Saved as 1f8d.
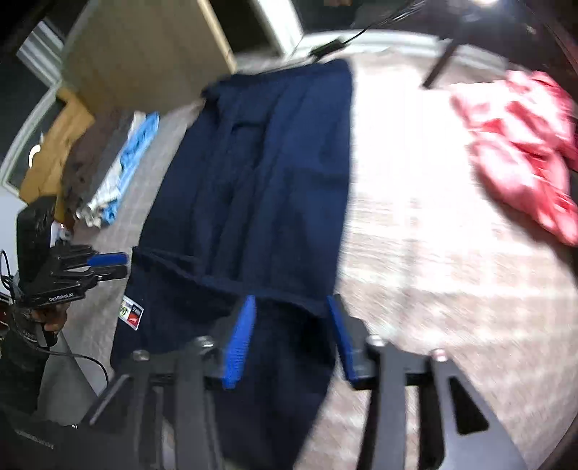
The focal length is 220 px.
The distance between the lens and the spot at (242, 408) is 15.6 centimeters.
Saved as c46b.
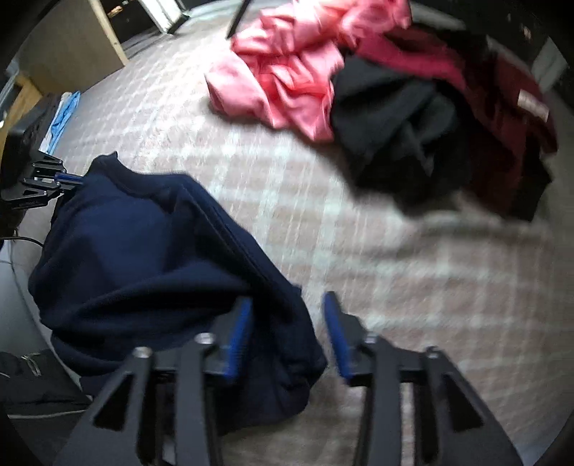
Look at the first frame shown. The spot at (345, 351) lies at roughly 7.6 centimeters from the camera.
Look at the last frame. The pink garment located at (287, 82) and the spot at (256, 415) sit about 25.3 centimeters from each other.
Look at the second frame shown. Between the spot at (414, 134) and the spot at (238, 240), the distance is 12.8 centimeters.
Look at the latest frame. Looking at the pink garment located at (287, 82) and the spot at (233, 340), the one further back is the pink garment located at (287, 82).
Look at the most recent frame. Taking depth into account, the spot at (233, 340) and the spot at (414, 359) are 7.0 centimeters apart.
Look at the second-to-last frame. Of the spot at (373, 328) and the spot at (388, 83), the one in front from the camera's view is the spot at (373, 328).
